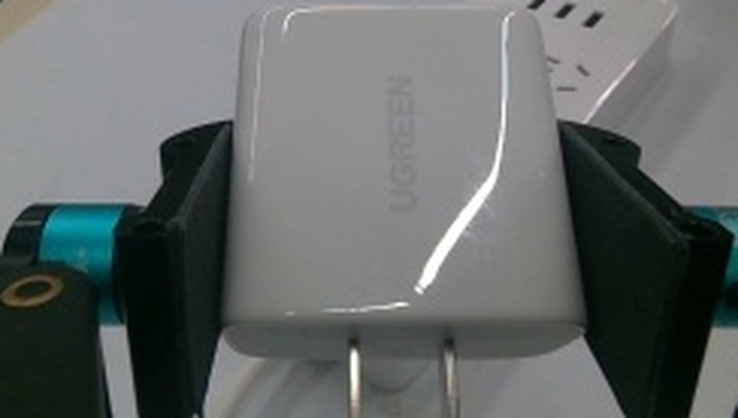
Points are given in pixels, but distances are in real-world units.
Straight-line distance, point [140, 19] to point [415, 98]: 14 inches.
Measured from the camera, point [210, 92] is 14 inches away.
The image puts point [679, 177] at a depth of 11 inches.
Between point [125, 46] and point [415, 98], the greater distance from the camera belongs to point [125, 46].
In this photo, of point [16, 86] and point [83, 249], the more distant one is point [16, 86].
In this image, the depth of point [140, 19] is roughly 16 inches.
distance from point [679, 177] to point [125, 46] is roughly 12 inches
